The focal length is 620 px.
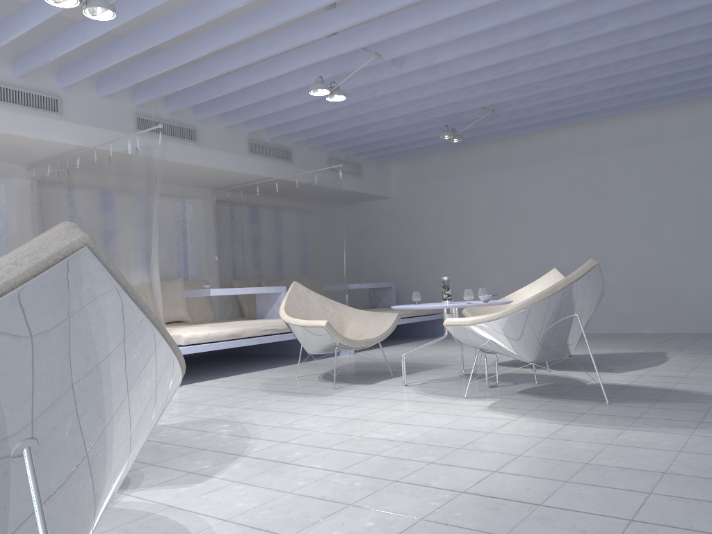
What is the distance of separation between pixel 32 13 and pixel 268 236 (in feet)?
11.5

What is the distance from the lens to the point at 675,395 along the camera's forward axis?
130 inches

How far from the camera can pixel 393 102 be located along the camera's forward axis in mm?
6044

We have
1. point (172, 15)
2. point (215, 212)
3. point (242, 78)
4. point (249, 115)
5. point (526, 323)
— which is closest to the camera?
point (526, 323)

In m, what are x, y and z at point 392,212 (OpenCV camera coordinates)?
(0.54, -0.80, 9.08)

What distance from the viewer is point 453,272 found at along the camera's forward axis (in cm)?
849

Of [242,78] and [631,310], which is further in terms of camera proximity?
[631,310]

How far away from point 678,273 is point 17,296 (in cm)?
731

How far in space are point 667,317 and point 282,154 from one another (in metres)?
4.75

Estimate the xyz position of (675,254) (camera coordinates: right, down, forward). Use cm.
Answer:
(356, -14, 686)

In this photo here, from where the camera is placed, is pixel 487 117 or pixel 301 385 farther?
pixel 487 117

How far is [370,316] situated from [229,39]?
2297 mm

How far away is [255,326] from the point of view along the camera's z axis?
17.4 feet

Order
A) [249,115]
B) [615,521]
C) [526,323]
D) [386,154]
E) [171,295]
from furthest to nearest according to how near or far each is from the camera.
1. [386,154]
2. [171,295]
3. [249,115]
4. [526,323]
5. [615,521]

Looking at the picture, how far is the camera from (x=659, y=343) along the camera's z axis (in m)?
5.86

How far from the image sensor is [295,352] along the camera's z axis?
6.70 metres

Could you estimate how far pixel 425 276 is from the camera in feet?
28.7

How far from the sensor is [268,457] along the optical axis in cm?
250

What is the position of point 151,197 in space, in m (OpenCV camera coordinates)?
(-1.57, -0.54, 4.73)

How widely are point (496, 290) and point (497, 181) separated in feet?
4.71

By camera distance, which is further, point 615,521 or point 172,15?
point 172,15

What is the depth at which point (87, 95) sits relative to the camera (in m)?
5.27

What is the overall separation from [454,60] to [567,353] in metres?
2.88
